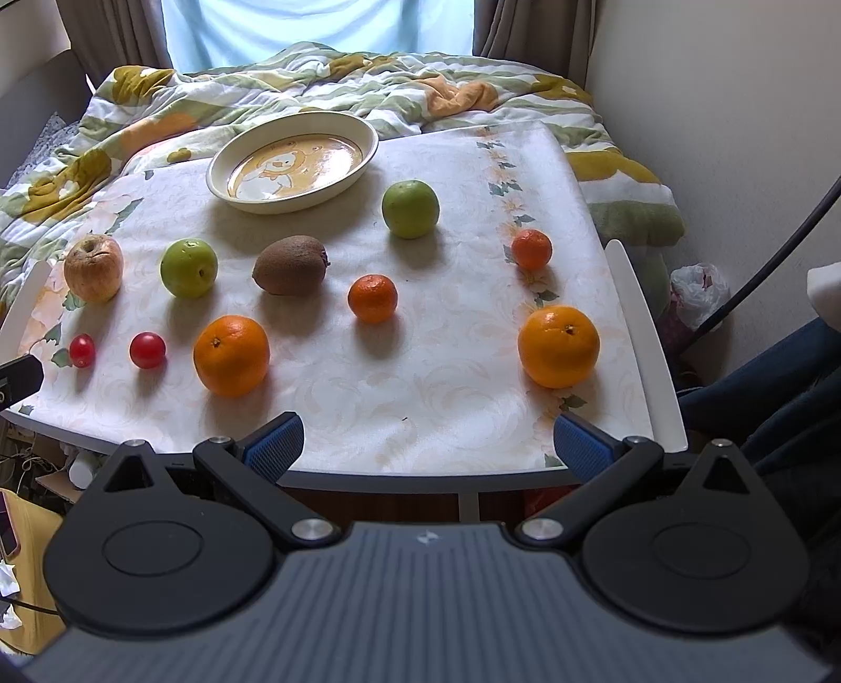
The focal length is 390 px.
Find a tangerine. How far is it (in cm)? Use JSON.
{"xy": [372, 297], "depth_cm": 28.1}
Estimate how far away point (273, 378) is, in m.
0.270
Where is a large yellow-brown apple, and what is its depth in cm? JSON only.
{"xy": [94, 259], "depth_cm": 26.9}
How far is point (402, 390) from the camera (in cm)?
26.8
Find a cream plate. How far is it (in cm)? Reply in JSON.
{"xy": [293, 162], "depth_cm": 41.7}
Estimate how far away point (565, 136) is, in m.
0.809
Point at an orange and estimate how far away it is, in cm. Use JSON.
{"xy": [559, 340], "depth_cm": 24.1}
